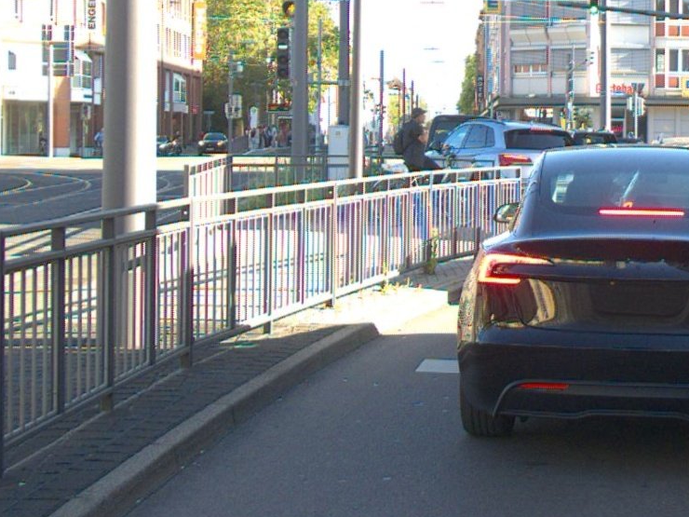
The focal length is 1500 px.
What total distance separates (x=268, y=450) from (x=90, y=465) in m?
1.13

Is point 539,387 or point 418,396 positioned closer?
point 539,387

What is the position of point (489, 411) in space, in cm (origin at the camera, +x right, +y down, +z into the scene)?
(72, 72, 746)

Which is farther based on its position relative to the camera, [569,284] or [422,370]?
[422,370]

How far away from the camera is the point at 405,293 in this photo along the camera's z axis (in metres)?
12.9

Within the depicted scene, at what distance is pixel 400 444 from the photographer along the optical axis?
7404mm

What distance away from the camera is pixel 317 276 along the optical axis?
1130 centimetres

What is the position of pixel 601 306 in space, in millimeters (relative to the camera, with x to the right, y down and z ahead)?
(1167, 214, 6811)

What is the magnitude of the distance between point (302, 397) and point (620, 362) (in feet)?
8.29

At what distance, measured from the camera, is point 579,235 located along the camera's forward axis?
6907 mm

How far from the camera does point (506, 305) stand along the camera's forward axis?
6.94 meters

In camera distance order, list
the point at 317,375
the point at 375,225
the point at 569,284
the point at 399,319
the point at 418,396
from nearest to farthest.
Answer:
the point at 569,284 → the point at 418,396 → the point at 317,375 → the point at 399,319 → the point at 375,225

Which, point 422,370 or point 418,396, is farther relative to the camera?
point 422,370

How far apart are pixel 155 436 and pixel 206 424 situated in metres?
0.37

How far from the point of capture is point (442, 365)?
10.0 meters

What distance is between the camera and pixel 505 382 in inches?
280

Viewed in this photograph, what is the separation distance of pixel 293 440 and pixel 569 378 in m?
1.49

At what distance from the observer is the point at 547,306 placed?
22.6ft

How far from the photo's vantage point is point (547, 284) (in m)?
6.94

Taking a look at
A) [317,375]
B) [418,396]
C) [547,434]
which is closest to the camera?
[547,434]

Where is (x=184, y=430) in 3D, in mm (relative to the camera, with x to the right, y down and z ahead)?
(-735, 762, 7294)

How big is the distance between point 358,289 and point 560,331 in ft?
18.1

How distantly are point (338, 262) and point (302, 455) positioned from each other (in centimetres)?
453
